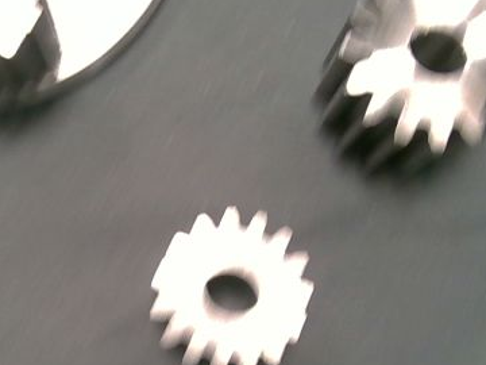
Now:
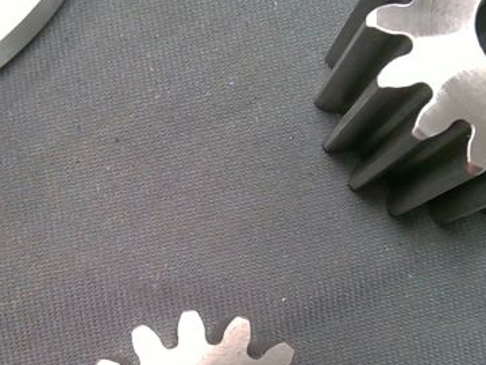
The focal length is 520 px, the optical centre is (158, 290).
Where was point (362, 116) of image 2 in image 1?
[339, 101]
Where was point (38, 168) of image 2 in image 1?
[127, 132]
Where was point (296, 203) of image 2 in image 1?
[297, 161]
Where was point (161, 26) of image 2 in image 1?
[211, 42]
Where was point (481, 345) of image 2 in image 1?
[419, 259]
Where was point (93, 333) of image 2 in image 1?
[160, 240]
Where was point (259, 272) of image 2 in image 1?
[271, 205]
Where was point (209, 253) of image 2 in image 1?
[238, 191]
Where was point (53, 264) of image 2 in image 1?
[135, 195]
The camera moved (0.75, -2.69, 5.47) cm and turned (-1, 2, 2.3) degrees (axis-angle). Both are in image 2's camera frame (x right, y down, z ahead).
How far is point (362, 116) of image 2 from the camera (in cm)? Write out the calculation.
Same point in image 1: (339, 101)
Lens distortion: small
Corrected for the turn = (339, 101) rotated by (1, -2, -2.3) degrees = (312, 86)
Parallax in x = 312 − 362 = -50 px
Pixels from centre = 312 − 158 = 154 px
Depth = (focal length × move right − pixels from centre × move ahead) / parallax = (520 × 0.75 − 154 × 5.47) / (-50) = (390 − 842.38) / (-50) = -452.38 / (-50) = 9.0 cm
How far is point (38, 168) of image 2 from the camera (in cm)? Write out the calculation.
Same point in image 1: (127, 132)
Lens distortion: small
Corrected for the turn = (127, 132) rotated by (1, -2, -2.3) degrees = (102, 123)
Parallax in x = 102 − 38 = 64 px
Pixels from centre = 102 − 158 = -56 px
Depth = (focal length × move right − pixels from centre × move ahead) / parallax = (520 × 0.75 − (-56) × 5.47) / 64 = (390 − (-306.32)) / 64 = 696.32 / 64 = 10.9 cm
